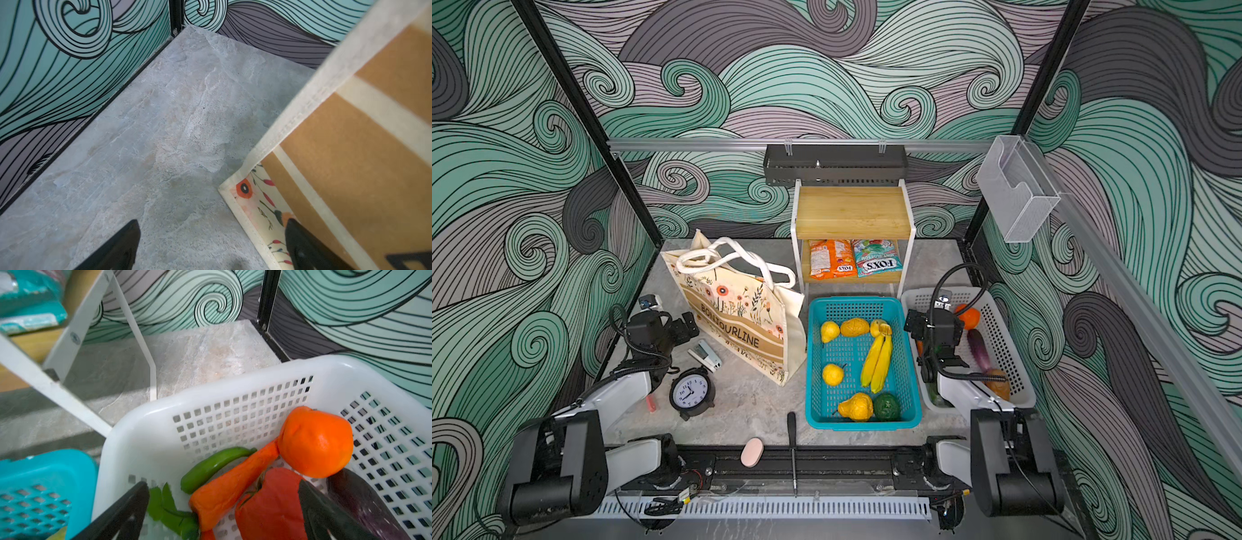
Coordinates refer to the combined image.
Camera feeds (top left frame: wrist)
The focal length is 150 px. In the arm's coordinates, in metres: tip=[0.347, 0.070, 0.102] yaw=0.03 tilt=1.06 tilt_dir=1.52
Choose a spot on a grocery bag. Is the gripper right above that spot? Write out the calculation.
Grocery bag: at (350, 140)
Spot straight below the gripper: (200, 235)
Offset right in the image ≈ 0.058 m
Offset up in the image ≈ 0.028 m
Image right, in the arm's axes = (cos(yaw), sin(yaw)) = (cos(0.03), sin(0.03)) = (1.000, 0.030)
Image up, in the arm's axes = (-sin(yaw), cos(yaw)) = (-0.030, 1.000)
Move = offset right · image right + offset up · image up = 0.058 · (1.000, 0.030) + 0.028 · (-0.030, 1.000) = (0.057, 0.030) m
New position = tip + move = (0.347, 0.070) + (0.057, 0.030) = (0.404, 0.100) m
Length of the move = √(0.057² + 0.030²) = 0.064 m
Lined up (within 0.02 m)? 0.064 ≥ 0.02, so no
